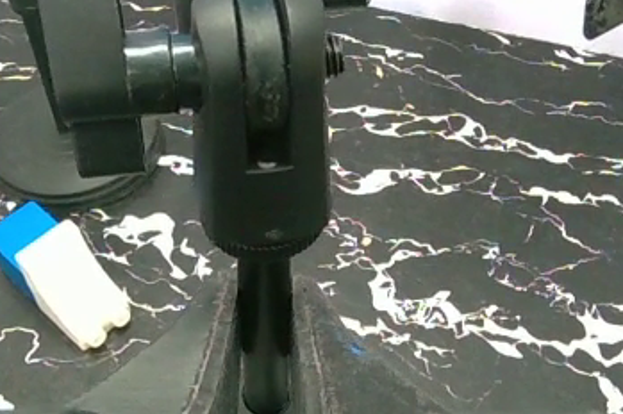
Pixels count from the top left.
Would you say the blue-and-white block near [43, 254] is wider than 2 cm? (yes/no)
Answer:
Yes.
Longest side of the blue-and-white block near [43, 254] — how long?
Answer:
Around 8.2 cm.
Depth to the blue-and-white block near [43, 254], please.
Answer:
Around 33.8 cm.
